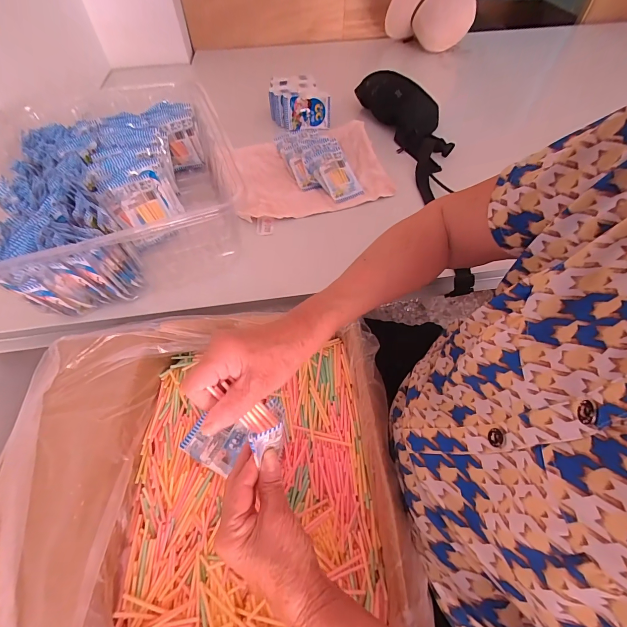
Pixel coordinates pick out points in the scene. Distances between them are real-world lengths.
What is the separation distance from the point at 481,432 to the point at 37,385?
0.479 metres

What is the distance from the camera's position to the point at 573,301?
0.218 meters

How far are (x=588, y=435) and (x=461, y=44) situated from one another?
1.343 metres

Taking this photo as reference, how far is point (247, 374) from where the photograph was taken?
268 millimetres

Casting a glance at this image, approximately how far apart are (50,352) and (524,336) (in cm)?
52.0

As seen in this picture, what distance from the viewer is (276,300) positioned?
484 millimetres

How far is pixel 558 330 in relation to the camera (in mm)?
226

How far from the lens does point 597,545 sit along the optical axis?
17.8cm

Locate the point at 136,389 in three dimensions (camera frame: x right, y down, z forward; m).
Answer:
(-0.212, 0.091, 0.390)

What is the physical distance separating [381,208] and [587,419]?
0.482m

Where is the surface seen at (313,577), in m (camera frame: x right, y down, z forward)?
(0.000, 0.210, 0.258)

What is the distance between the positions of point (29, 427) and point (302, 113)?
0.778m

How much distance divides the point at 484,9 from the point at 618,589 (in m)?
2.470

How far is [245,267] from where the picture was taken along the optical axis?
1.748 ft

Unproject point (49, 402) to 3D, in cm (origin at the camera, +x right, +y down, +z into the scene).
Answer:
(-29.9, 10.0, 36.8)

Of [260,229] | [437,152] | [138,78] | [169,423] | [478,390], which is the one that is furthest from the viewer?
[138,78]

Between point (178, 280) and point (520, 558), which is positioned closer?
point (520, 558)

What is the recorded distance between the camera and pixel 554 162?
24.6 cm

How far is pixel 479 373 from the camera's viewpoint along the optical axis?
28.6 centimetres

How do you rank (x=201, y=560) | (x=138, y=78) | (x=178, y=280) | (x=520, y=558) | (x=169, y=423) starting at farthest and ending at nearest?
1. (x=138, y=78)
2. (x=178, y=280)
3. (x=169, y=423)
4. (x=201, y=560)
5. (x=520, y=558)

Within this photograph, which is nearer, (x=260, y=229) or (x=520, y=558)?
(x=520, y=558)

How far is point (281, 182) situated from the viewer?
0.633 metres
